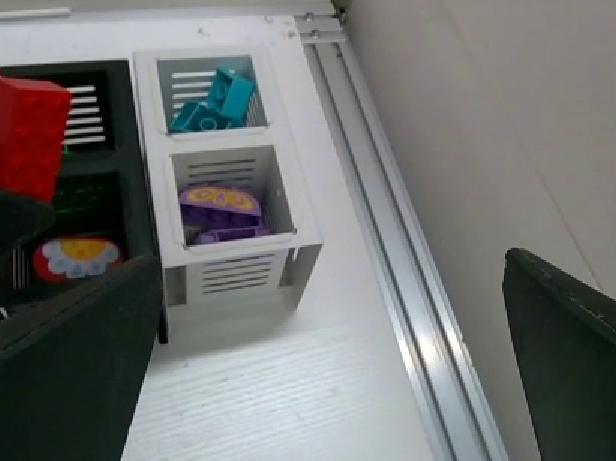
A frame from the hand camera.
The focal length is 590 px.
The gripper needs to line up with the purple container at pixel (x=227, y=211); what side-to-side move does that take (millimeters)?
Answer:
left 90 mm
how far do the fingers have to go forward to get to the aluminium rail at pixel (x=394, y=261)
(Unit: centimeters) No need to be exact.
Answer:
24 cm
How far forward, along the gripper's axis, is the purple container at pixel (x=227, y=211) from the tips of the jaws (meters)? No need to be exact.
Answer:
0.20 m
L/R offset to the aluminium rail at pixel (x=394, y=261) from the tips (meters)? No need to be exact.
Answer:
right 0.05 m
